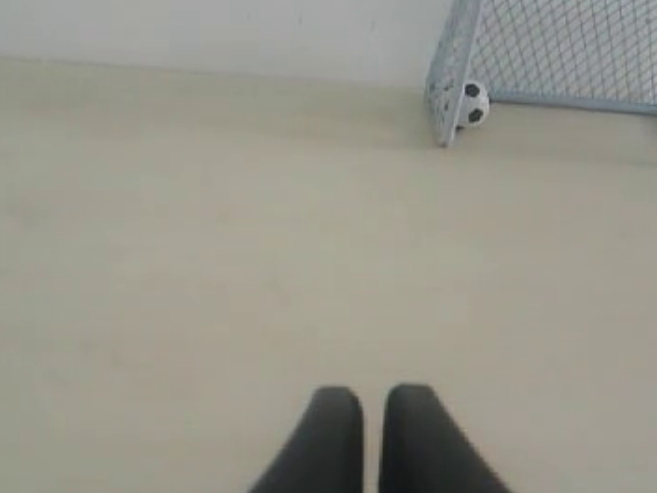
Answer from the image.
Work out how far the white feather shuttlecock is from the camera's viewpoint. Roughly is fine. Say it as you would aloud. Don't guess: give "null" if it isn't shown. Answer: null
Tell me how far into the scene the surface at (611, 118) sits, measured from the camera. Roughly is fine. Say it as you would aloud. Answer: sixty-nine centimetres
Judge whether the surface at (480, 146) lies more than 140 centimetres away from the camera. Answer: no
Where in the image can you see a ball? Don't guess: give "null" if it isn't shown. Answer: (473, 105)
